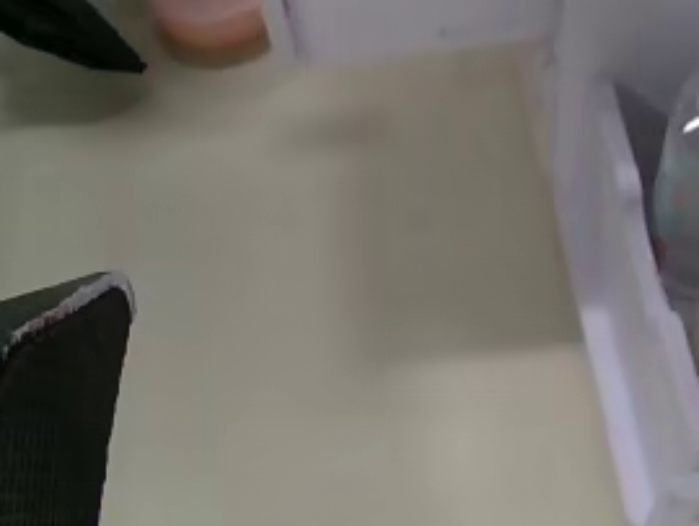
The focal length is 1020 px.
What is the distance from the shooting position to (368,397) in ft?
0.998

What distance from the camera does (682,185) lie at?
24.5 cm

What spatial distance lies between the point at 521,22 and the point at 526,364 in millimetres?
101

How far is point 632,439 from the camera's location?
27.7 cm

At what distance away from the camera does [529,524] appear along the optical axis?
0.281 m

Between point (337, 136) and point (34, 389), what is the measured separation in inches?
11.08

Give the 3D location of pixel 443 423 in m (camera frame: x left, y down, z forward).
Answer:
(-0.028, 0.046, 0.297)

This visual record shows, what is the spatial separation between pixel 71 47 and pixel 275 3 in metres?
0.141

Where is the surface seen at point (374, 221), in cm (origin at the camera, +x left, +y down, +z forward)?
(-0.9, -1.4, 33.4)

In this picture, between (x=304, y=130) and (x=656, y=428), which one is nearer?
(x=656, y=428)

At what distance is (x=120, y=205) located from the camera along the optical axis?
35.0 centimetres

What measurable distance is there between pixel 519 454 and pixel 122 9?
0.229 meters

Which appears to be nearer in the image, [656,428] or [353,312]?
[656,428]

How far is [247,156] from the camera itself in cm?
35.3

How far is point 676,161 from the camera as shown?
0.798 feet

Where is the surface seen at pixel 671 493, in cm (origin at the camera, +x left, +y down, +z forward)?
(-6.8, 4.8, 21.3)

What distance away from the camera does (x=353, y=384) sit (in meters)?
0.306

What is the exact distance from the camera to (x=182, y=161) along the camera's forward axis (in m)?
0.356

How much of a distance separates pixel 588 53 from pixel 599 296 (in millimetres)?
72

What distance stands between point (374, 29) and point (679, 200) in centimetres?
8.8
